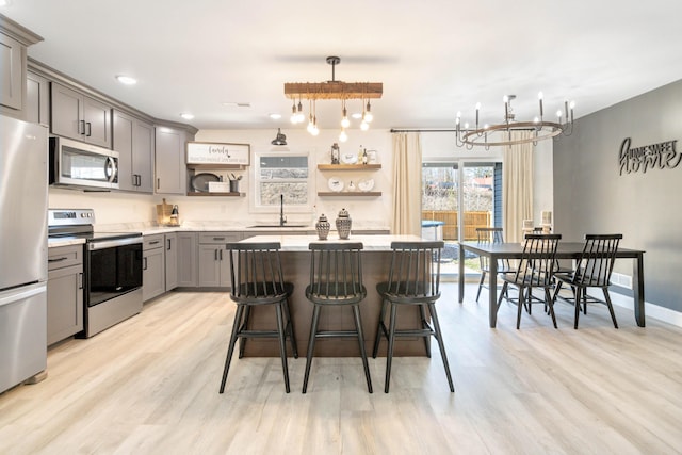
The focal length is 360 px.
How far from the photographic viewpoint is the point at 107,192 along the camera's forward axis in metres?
4.48

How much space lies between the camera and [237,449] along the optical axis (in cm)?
177

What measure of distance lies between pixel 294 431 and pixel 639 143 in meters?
4.70

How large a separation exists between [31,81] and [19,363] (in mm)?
2287

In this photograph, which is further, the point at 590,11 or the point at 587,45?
the point at 587,45

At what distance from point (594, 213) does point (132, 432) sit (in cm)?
545

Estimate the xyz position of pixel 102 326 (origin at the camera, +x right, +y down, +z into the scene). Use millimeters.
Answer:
(-2288, 952, 3498)

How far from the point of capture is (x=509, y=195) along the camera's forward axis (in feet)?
18.4

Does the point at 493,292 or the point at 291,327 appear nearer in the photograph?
the point at 291,327

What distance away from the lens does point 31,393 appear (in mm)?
2332

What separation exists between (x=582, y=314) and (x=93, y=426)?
4.56m

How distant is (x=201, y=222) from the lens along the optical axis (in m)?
5.71

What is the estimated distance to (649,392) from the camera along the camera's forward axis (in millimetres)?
2314

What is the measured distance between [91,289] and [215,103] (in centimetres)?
244

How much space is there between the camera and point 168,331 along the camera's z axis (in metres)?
3.52

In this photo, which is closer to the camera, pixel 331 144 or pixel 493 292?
pixel 493 292

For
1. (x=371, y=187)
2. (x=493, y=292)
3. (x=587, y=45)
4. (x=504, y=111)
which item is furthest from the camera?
(x=371, y=187)

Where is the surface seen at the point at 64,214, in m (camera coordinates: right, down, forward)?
(-2.50, -0.12, 3.29)

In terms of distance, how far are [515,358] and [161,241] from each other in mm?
4250

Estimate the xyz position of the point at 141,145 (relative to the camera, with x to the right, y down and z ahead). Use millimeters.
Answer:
(-2606, -1070, 4750)

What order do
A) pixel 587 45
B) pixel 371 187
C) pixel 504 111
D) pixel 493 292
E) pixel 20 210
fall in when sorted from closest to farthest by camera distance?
pixel 20 210 < pixel 587 45 < pixel 493 292 < pixel 504 111 < pixel 371 187

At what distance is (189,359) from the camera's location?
2855 millimetres

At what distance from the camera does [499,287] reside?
214 inches
